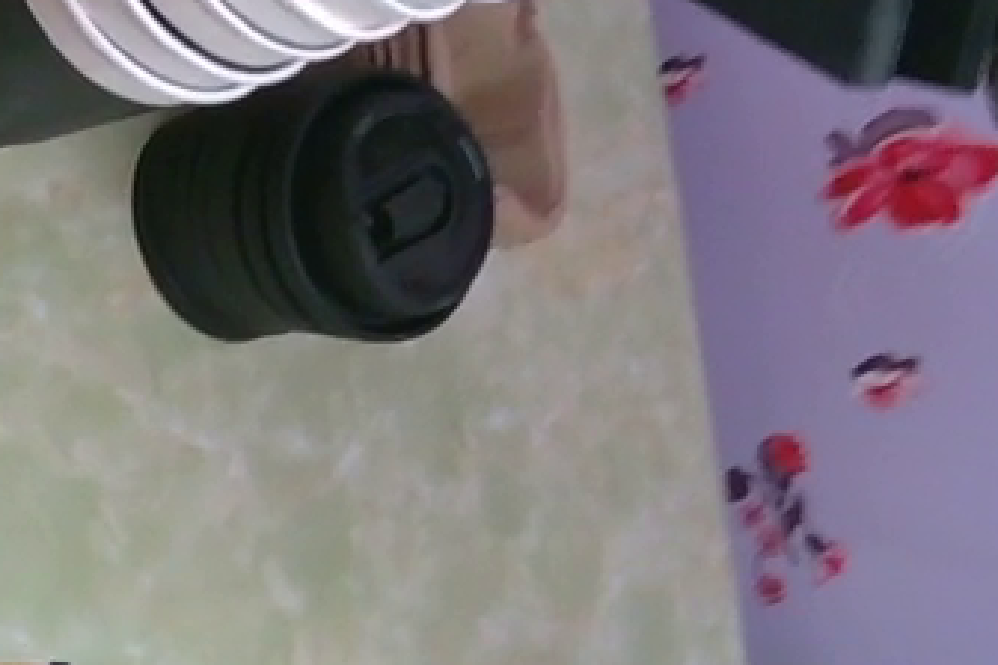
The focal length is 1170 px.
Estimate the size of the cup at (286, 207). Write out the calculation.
Real size ≈ 12.5 cm
Edge pixels: (135, 207), (491, 207)
Size in the image = 491 - 135 = 356 px
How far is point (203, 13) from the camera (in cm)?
26.3
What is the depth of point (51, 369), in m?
0.38
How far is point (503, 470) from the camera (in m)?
0.57
